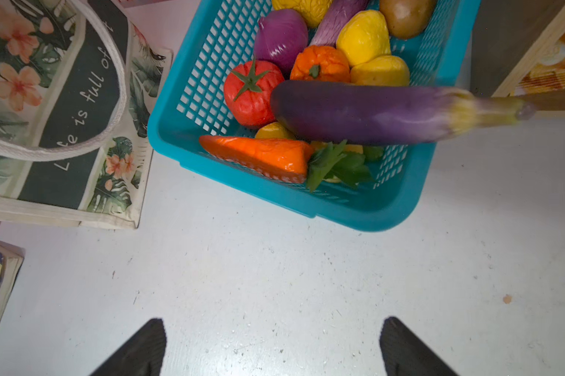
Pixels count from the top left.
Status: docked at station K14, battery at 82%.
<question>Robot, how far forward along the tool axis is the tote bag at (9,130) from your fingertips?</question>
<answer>Around 181 millimeters</answer>
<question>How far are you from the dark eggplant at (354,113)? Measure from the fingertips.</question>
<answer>Around 147 millimeters</answer>
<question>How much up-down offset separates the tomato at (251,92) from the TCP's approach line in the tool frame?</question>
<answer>Up 53 millimeters</answer>
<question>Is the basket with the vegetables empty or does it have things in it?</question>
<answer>It is filled with an assortment of fruit and vegetables.</answer>
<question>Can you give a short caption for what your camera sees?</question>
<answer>A plastic basket of colourful fruit and vegetables sits on a white surface beside a floral bag.</answer>
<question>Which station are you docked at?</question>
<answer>Station K14</answer>
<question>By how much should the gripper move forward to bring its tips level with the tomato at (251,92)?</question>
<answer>Around 240 millimeters</answer>
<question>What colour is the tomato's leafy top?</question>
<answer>Green</answer>
